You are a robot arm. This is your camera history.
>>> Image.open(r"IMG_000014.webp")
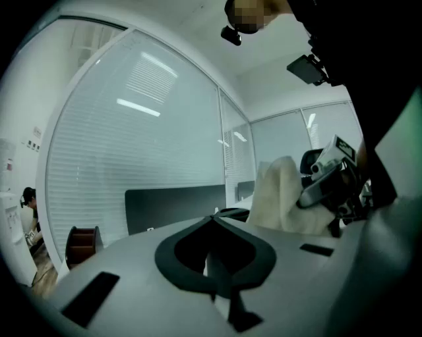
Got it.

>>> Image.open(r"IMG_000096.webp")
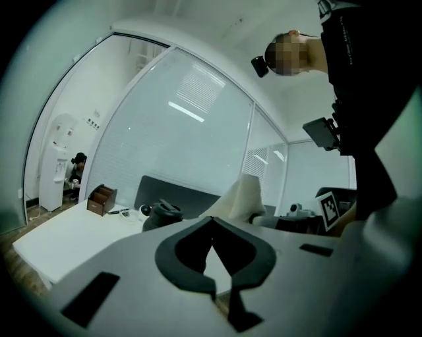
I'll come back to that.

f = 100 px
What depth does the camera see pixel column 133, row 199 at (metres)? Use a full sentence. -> Judging by eye, pixel column 133, row 199 is 0.57m from the camera.
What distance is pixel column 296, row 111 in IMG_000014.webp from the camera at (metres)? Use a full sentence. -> The depth of pixel column 296, row 111 in IMG_000014.webp is 1.50m.
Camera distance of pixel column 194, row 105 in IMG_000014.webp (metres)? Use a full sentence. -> The camera depth at pixel column 194, row 105 in IMG_000014.webp is 0.78m.
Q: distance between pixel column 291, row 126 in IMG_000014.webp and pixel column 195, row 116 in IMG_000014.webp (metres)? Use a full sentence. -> Going straight from pixel column 291, row 126 in IMG_000014.webp to pixel column 195, row 116 in IMG_000014.webp covers 1.93m.
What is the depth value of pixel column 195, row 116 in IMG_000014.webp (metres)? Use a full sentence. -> In camera coordinates, pixel column 195, row 116 in IMG_000014.webp has a depth of 0.79m.
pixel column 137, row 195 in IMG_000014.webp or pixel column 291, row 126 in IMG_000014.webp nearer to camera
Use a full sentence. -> The nearer to the camera, of pixel column 137, row 195 in IMG_000014.webp and pixel column 291, row 126 in IMG_000014.webp, is pixel column 137, row 195 in IMG_000014.webp.
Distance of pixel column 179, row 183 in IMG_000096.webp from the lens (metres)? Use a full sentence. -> Pixel column 179, row 183 in IMG_000096.webp appears at a camera distance of 0.73m.
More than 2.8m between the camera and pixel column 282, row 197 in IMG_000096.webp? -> No
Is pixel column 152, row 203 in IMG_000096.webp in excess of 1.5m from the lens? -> No
